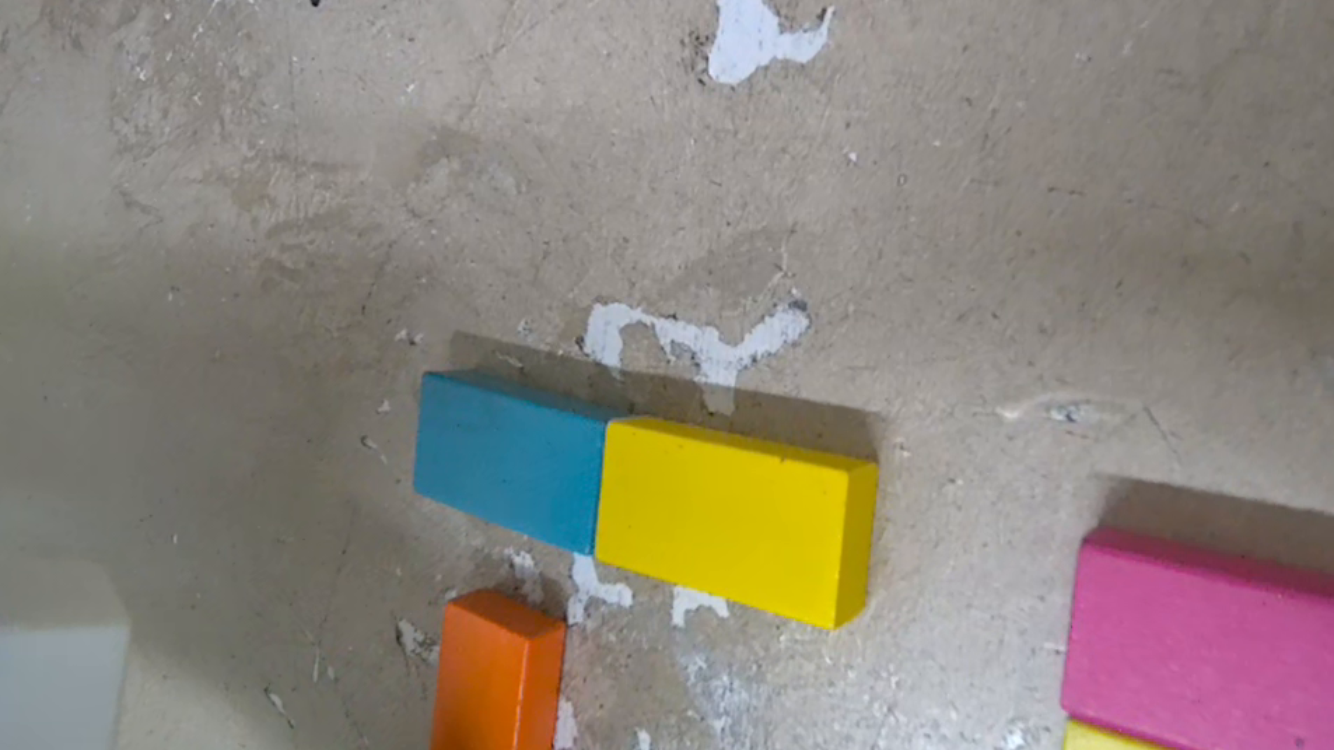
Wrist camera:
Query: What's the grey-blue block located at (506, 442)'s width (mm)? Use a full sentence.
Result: The true width of the grey-blue block located at (506, 442) is 32 millimetres.
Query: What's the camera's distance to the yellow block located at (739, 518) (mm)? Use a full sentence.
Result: The z-distance from the camera to the yellow block located at (739, 518) is 194 millimetres.
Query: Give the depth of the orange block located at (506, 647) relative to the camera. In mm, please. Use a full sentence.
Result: Looking through the camera, the orange block located at (506, 647) is about 230 millimetres away.
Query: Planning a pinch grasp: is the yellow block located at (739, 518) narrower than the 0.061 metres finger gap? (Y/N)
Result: Y.
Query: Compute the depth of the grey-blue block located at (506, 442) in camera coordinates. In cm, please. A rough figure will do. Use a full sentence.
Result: The estimated depth of the grey-blue block located at (506, 442) from the camera is 23 centimetres.
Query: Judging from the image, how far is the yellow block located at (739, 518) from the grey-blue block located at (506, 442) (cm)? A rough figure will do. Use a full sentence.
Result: The distance separating the yellow block located at (739, 518) and the grey-blue block located at (506, 442) is roughly 7 centimetres.
